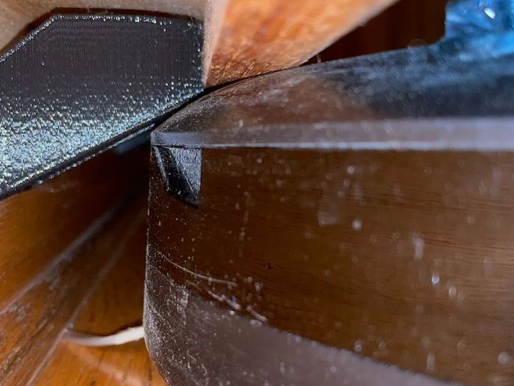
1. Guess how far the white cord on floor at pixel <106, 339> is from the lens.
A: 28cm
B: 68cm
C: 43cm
A: 28cm
